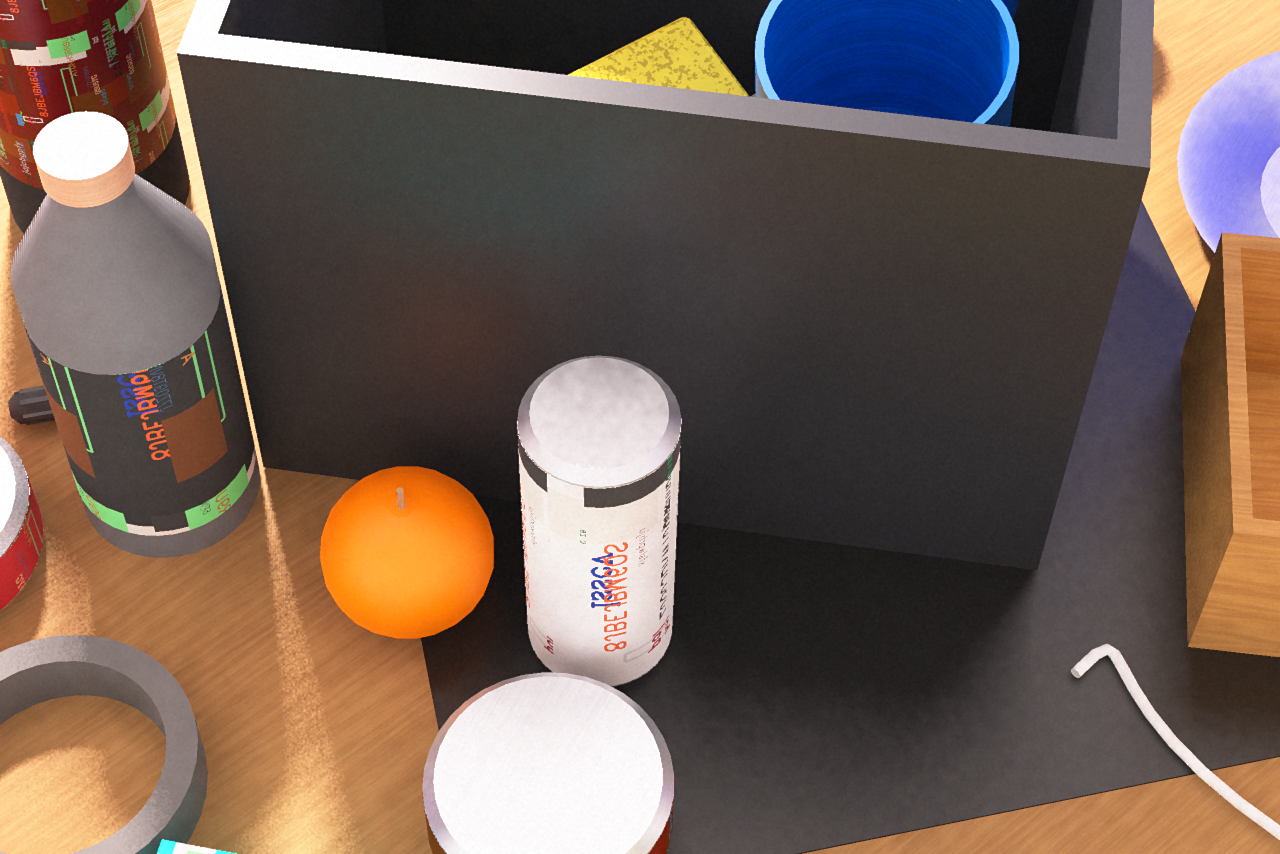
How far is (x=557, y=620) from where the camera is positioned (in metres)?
0.782

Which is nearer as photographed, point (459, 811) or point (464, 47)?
point (459, 811)

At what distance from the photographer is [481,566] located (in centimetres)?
80.1

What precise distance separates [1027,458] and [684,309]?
13.7cm

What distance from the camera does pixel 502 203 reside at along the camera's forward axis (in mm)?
729

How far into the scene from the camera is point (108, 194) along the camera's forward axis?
719mm

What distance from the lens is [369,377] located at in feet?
2.674

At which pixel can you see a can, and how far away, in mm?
[599, 516], 723 mm

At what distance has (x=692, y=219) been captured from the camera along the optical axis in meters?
0.721

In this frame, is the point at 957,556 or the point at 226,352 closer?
the point at 226,352

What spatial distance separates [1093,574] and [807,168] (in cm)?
23.7

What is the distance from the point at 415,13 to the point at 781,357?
25.9cm

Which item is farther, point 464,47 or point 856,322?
point 464,47

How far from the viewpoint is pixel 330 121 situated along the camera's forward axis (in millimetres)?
710

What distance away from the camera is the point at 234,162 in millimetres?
733

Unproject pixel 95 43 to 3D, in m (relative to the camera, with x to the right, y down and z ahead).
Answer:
(-0.206, -0.145, 0.850)

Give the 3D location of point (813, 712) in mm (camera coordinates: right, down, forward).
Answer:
(63, 103, 810)

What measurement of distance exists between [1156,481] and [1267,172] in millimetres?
176
